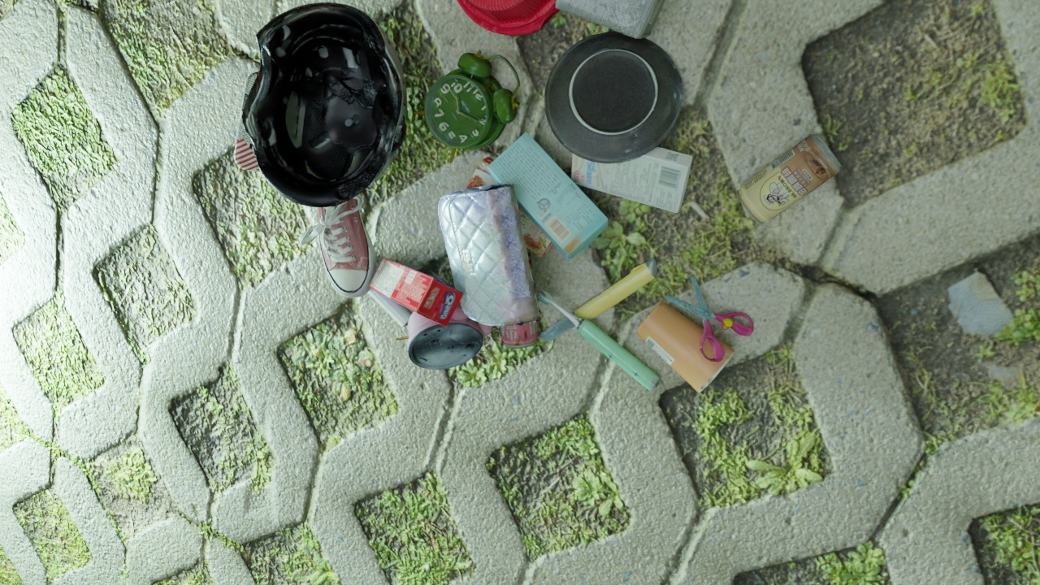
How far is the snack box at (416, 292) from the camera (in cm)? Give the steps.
Endpoints: (375, 271), (455, 309)
Real size ≈ 13.2 cm
Size in pixels = sqrt((455 - 375)^2 + (309 - 271)^2) = 89 px
Focal length ≈ 750 px
Depth = focal length * real size / size in pixels = 750 * 13.2 / 89 = 111.2 cm
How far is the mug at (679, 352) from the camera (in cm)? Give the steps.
Endpoints: (648, 314), (718, 374)
Real size ≈ 12.9 cm
Size in pixels = sqrt((718 - 648)^2 + (374 - 314)^2) = 92 px
Depth = focal length * real size / size in pixels = 750 * 12.9 / 92 = 105.2 cm
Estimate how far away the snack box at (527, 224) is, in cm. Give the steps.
Endpoints: (479, 164), (542, 256)
Real size ≈ 16.5 cm
Size in pixels = sqrt((542 - 479)^2 + (256 - 164)^2) = 112 px
Depth = focal length * real size / size in pixels = 750 * 16.5 / 112 = 110.5 cm
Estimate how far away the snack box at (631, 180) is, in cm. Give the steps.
Endpoints: (572, 156), (686, 185)
Real size ≈ 15.8 cm
Size in pixels = sqrt((686 - 572)^2 + (185 - 156)^2) = 118 px
Depth = focal length * real size / size in pixels = 750 * 15.8 / 118 = 100.4 cm
